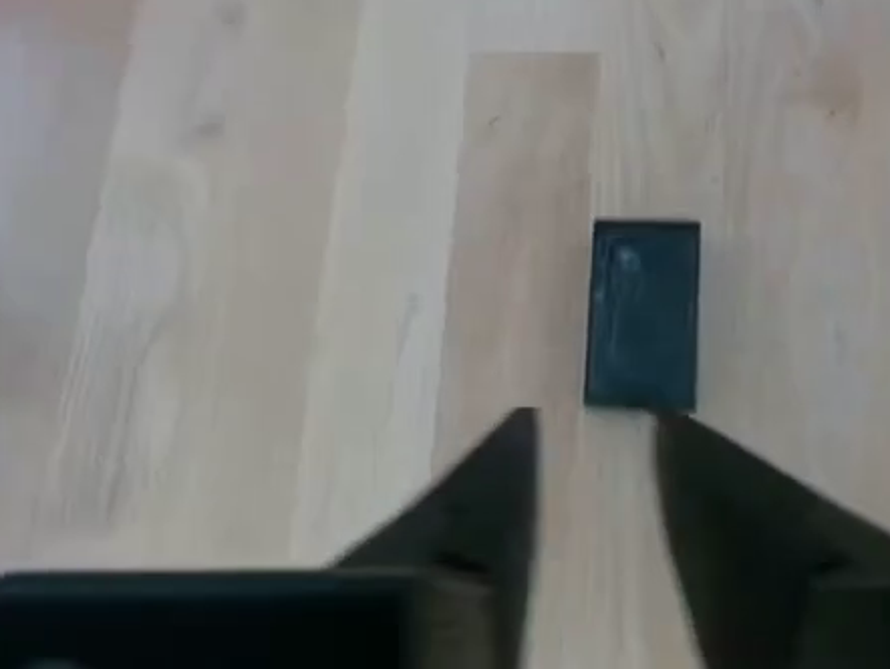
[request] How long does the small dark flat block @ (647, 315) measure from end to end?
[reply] Approx. 5.8 centimeters.
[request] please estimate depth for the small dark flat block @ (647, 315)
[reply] Approx. 19.7 centimeters.
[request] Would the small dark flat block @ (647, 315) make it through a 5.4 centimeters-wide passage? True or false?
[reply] True.
